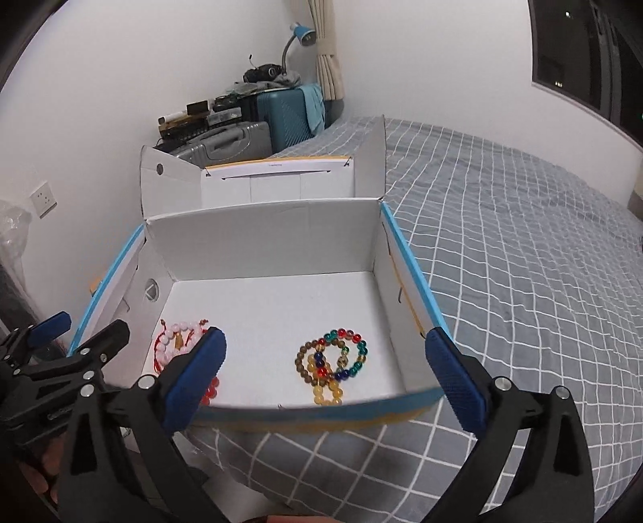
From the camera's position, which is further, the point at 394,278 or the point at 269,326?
the point at 269,326

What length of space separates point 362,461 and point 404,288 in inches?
6.88

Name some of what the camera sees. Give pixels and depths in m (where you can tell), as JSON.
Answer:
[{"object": "window", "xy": [583, 60]}, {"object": "grey checked cover", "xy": [523, 241], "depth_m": 0.443}]

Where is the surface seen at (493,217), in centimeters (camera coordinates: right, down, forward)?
(41.8, -11.2, 52.2)

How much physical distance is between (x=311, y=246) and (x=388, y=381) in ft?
0.649

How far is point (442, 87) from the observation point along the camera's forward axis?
847 mm

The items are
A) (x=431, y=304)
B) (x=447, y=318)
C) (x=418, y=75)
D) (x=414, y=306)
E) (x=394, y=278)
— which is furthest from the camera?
(x=418, y=75)

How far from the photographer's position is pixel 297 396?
9.06 inches

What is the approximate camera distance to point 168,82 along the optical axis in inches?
23.75

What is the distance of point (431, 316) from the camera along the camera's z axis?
17.2cm

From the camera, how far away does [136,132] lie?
593 millimetres

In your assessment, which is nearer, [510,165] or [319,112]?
[510,165]

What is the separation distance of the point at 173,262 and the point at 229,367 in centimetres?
19.2

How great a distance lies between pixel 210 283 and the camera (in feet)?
1.157

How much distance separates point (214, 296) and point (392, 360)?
10.16 inches

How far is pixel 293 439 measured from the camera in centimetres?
19.4

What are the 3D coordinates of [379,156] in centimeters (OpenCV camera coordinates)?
(6.9, -14.3, 31.0)

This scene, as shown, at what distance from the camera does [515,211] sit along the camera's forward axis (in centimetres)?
55.5
